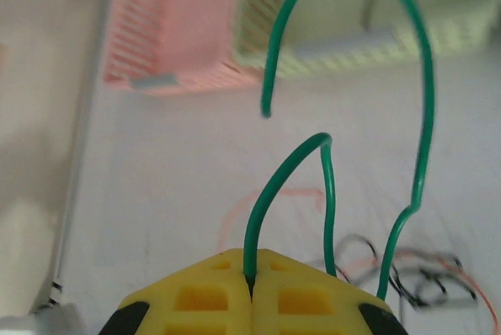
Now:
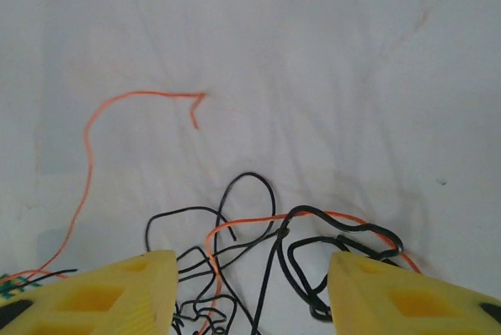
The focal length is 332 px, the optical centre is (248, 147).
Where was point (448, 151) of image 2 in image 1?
[471, 214]
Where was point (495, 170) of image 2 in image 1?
[495, 222]
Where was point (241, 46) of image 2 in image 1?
[340, 163]
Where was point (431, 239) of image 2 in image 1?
[472, 261]
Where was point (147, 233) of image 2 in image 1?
hidden
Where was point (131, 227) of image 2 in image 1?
hidden
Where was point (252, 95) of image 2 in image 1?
[350, 191]
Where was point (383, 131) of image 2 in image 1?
[435, 206]
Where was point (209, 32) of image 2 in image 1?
[316, 155]
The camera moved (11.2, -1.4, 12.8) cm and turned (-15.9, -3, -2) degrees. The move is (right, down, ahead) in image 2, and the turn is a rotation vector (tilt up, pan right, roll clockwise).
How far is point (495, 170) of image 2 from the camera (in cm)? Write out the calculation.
Match in image 1: (495, 222)
Lens distortion: small
Without the rotation = (495, 222) rotated by (15.9, 3, 2) degrees = (515, 139)
Disparity in y = 139 − 170 = -31 px
Pixels from centre = 139 − 147 = -8 px
Depth = (focal length × move down − pixels from centre × move ahead) ÷ disparity = (332 × (-1.4) − (-8) × 12.8) ÷ (-31) = (-464.8 − (-102.4)) ÷ (-31) = -362.4 ÷ (-31) = 11.7 cm
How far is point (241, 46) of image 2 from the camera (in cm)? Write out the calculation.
Match in image 1: (340, 163)
Lens distortion: small
Without the rotation = (340, 163) rotated by (15.9, 3, 2) degrees = (363, 73)
Disparity in x = 363 − 241 = 122 px
Pixels from centre = 363 − 248 = 115 px
Depth = (focal length × move right − pixels from centre × move ahead) ÷ disparity = (332 × 11.2 − 115 × 12.8) ÷ 122 = (3718.4 − 1472) ÷ 122 = 2246.4 ÷ 122 = 18.4 cm
